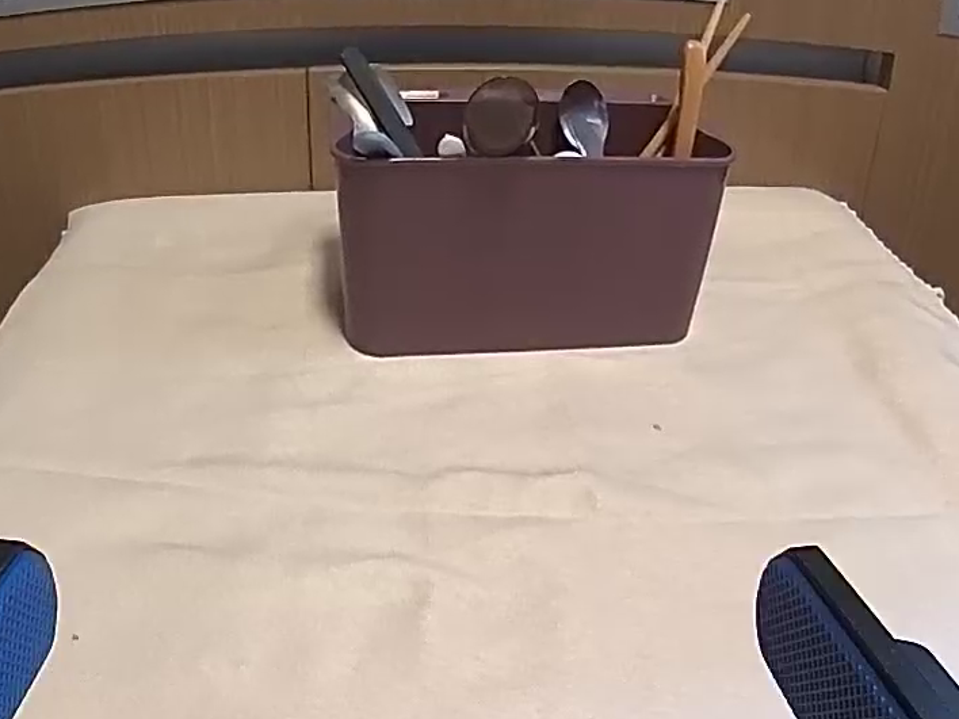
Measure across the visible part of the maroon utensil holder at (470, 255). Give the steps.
True size ~ 17.7 cm
Opposite edges: (340, 230), (716, 218)
Size in the image = sqrt((716 - 340)**2 + (230 - 218)**2) = 376 px
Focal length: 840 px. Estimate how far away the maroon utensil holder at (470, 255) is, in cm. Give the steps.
Distance from the camera = focal length * true size / size in the image = 840 * 17.7 / 376 = 39.5 cm
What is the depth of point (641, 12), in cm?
52.2
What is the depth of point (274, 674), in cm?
24.8
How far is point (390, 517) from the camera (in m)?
0.310
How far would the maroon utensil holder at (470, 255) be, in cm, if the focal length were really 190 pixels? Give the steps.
Distance from the camera = focal length * true size / size in the image = 190 * 17.7 / 376 = 8.9 cm
